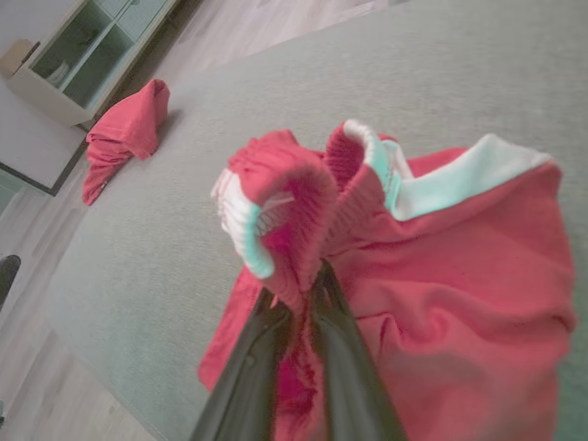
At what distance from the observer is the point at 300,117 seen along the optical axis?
292 mm

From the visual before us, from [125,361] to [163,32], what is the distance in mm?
2706

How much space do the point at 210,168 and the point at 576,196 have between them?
0.30 metres

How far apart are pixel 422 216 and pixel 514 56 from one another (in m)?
0.17

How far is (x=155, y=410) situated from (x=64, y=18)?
2.15 m

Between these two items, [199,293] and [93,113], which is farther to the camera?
[93,113]

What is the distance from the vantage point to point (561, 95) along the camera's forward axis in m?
0.17

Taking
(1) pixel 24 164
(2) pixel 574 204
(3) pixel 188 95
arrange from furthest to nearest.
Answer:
(1) pixel 24 164, (3) pixel 188 95, (2) pixel 574 204

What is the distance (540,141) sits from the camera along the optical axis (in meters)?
0.17

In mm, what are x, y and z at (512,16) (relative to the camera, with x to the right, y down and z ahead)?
(162, -152, 226)

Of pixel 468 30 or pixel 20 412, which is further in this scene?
pixel 20 412

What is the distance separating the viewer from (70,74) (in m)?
1.72

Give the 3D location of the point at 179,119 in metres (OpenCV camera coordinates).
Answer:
(-0.170, -0.150, 0.459)

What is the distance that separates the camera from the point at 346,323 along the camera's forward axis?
0.236 ft

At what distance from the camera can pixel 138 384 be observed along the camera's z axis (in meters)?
0.27

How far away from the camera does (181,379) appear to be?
23.9 centimetres

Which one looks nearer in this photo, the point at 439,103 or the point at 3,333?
the point at 439,103

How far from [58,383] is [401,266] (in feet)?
4.65

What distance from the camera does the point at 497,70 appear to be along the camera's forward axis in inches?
8.02

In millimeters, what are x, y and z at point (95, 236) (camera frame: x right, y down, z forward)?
(-290, 24, 437)

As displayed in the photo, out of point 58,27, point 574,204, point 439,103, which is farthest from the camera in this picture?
point 58,27

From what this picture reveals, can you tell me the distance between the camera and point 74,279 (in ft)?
1.40
